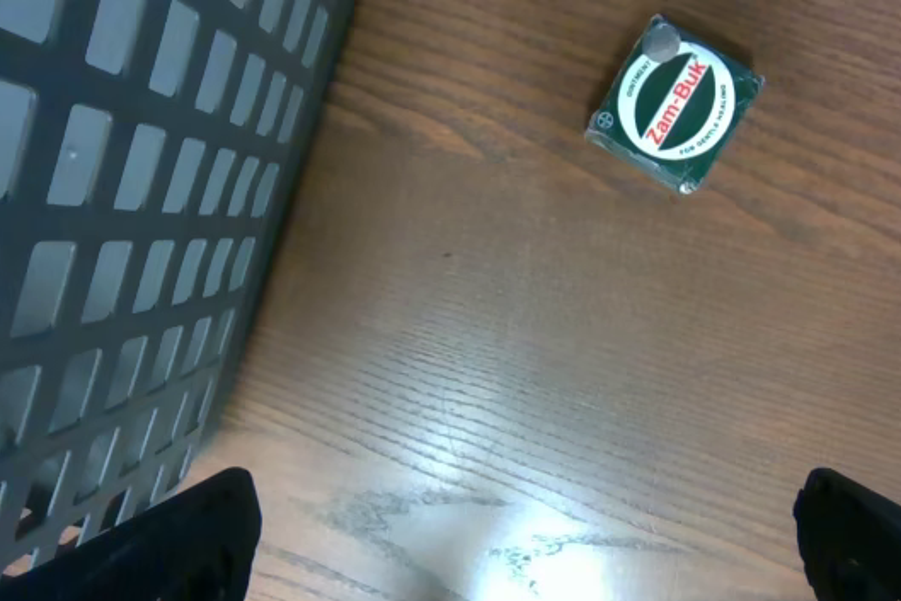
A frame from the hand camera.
Measured across, the green Zam-Buk tin at (682, 94) comes to 6 cm.
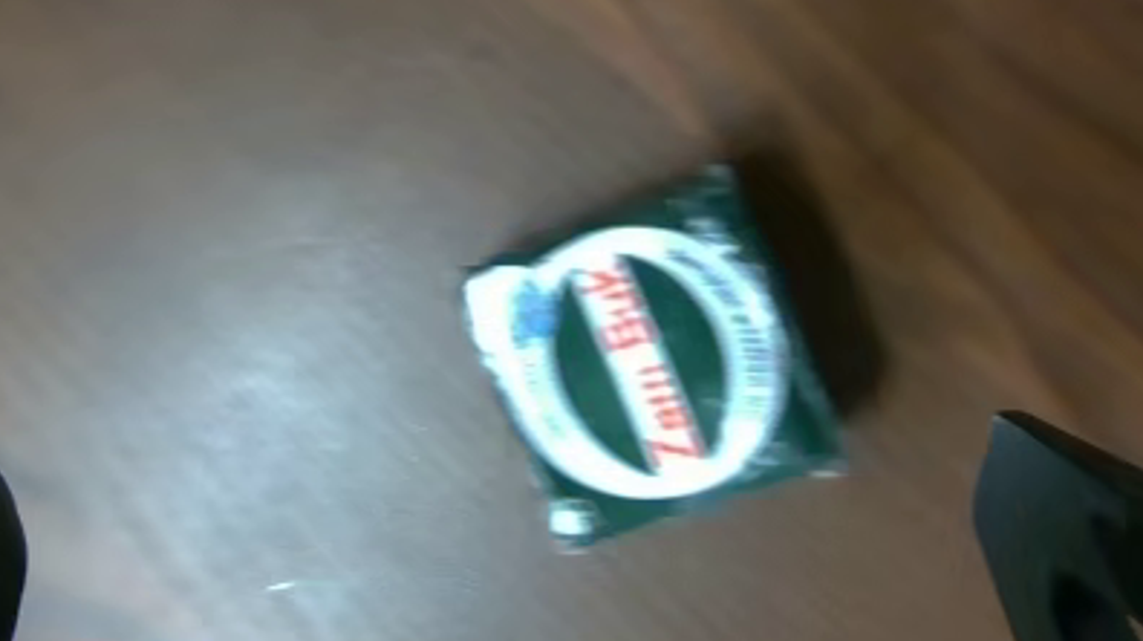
Measured across, the dark green shrink-wrapped box at (630, 319) comes to 6 cm.
